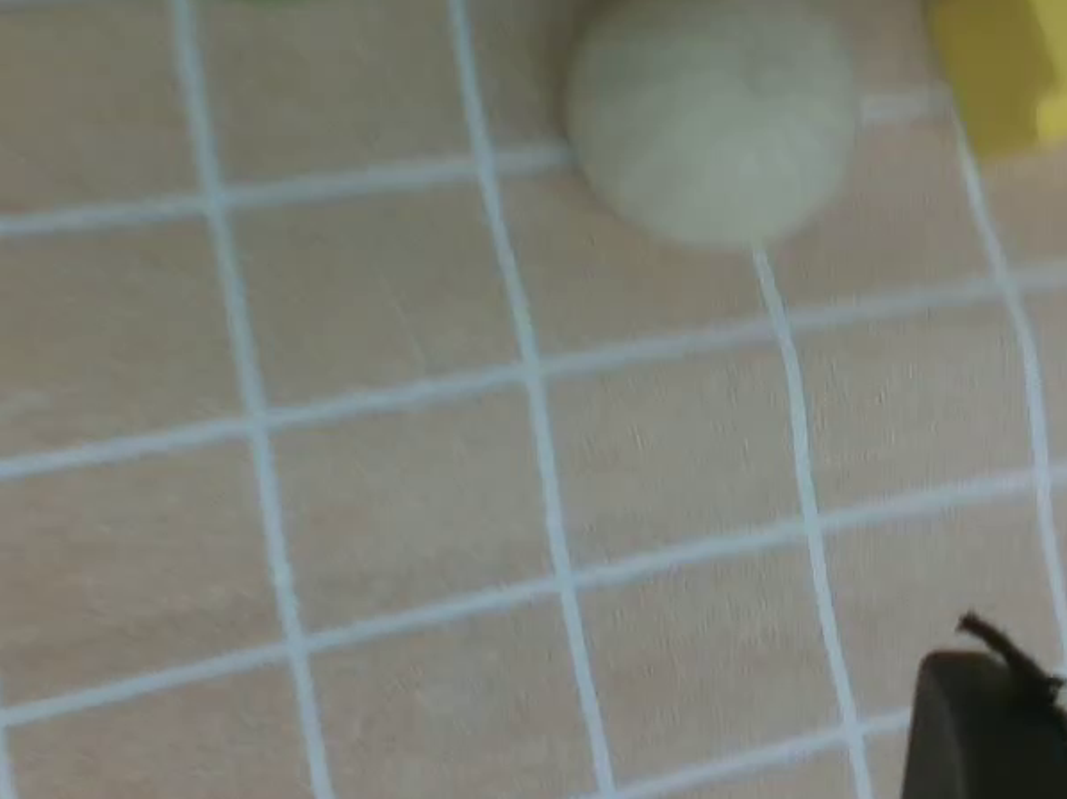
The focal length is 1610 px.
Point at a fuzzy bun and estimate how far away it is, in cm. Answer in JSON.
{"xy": [712, 102], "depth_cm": 26.3}
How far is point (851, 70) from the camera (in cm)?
27.5
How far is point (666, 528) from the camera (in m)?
0.28
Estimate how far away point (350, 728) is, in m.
0.27
